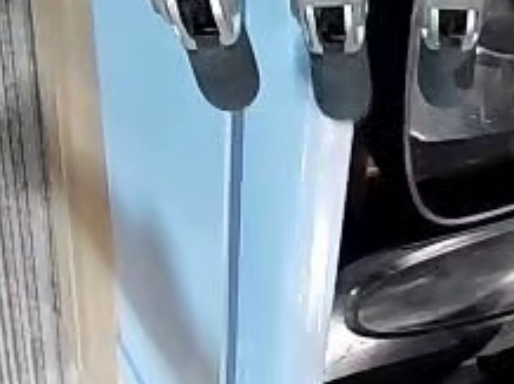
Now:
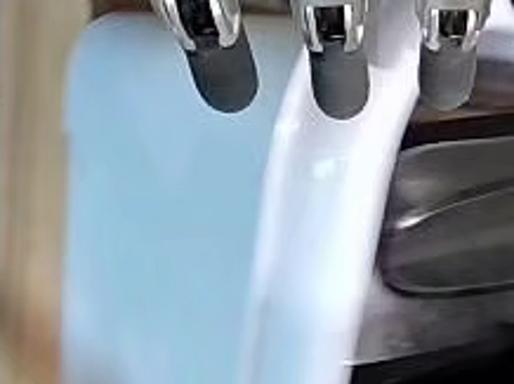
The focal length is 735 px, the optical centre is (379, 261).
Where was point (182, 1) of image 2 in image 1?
on the gripper
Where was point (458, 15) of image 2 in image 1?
on the gripper
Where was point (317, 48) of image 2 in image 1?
on the gripper
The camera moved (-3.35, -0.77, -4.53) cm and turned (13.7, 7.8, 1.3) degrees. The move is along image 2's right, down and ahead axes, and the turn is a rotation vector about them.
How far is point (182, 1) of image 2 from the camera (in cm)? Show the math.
In image 1: it moves with the camera, so can't triangulate
Estimated depth ≈ 13.3 cm
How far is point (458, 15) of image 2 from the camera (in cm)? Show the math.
In image 1: it moves with the camera, so can't triangulate
Estimated depth ≈ 15.0 cm
